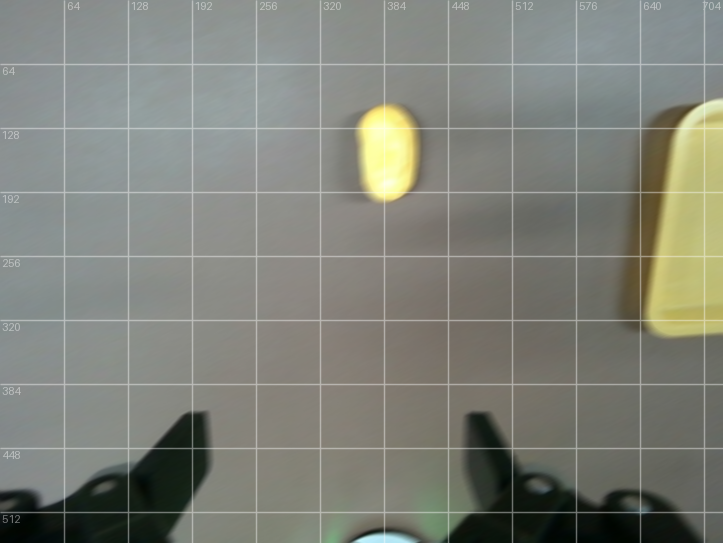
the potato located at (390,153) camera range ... 16.3 inches
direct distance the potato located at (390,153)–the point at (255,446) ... 17.1 inches
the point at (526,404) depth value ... 22.5 inches
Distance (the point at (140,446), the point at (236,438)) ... 5.5 inches
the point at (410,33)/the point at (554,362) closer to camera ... the point at (410,33)
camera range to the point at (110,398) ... 22.8 inches
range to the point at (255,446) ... 23.7 inches
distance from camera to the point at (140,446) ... 23.9 inches
